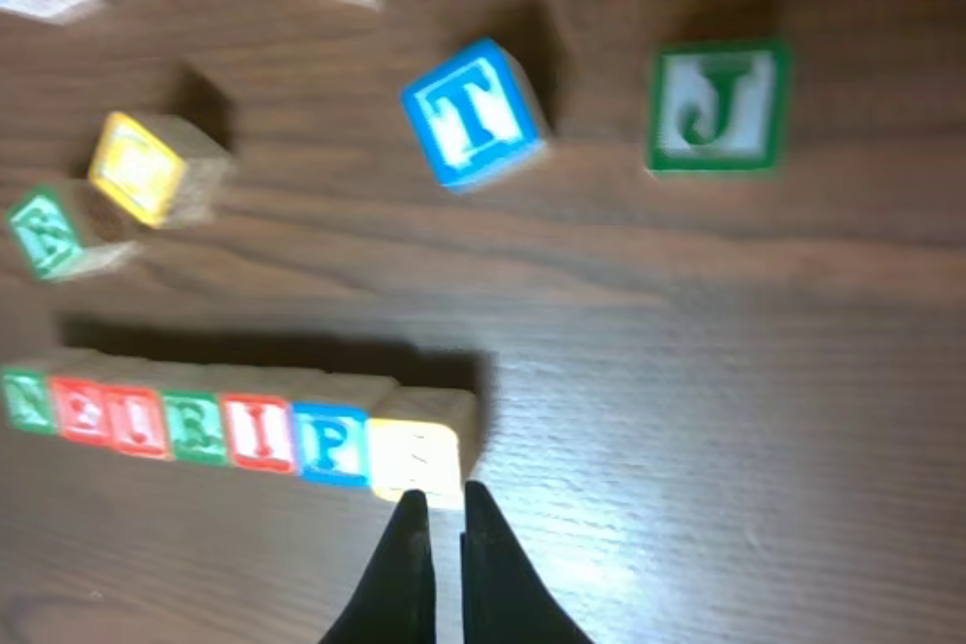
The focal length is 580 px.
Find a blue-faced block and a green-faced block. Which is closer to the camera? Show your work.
Blue-faced block: pixel (471, 101), depth ≈ 15.8 cm
Green-faced block: pixel (192, 405), depth ≈ 22.1 cm
Compare the depths: 15.8 < 22.1
Answer: blue-faced block
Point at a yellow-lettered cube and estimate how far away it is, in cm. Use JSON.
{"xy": [423, 423], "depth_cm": 18.9}
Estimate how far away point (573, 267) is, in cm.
19.0
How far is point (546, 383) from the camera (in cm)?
20.3
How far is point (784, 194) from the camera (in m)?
0.16
